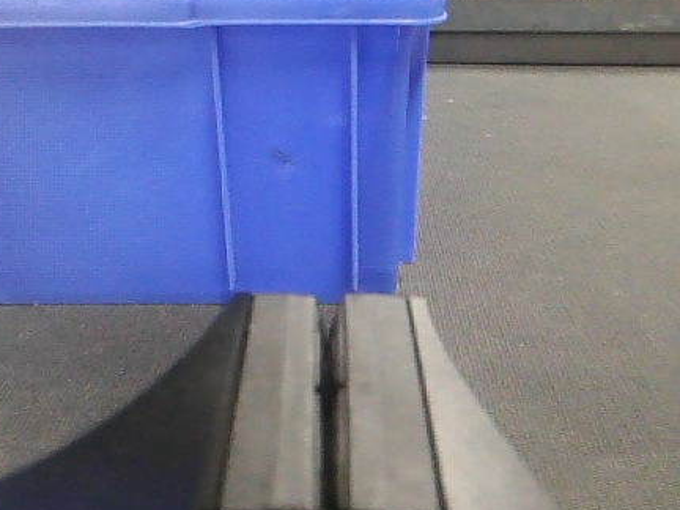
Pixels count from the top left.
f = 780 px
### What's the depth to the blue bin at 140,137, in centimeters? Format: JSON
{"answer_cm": 38.0}

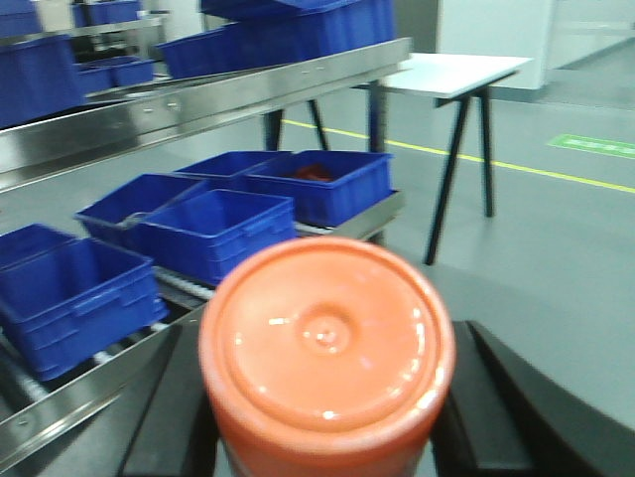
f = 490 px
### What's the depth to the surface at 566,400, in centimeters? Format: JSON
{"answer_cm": 7.9}

